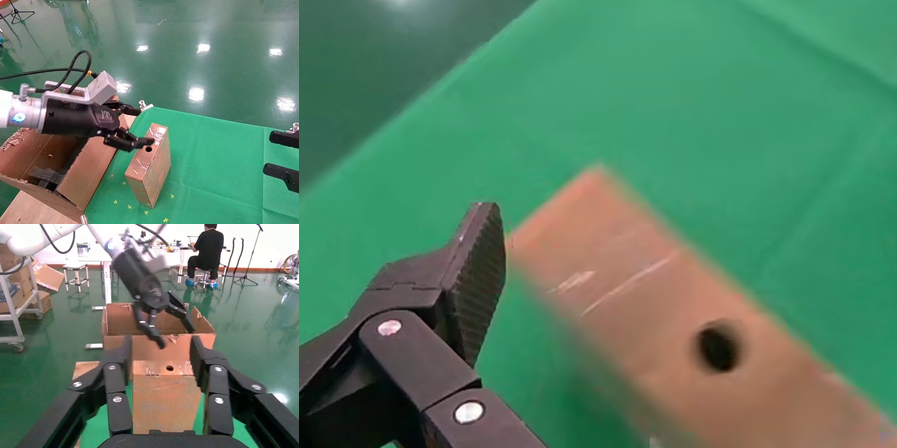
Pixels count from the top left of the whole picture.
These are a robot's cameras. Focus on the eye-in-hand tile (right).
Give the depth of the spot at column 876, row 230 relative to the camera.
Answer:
522 millimeters
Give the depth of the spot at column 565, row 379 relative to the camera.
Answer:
493 millimeters
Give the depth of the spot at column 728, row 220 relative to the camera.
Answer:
532 millimeters
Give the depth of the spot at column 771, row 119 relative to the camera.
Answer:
568 millimeters
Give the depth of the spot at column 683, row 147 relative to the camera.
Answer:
561 millimeters
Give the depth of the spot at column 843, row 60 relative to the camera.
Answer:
592 millimeters
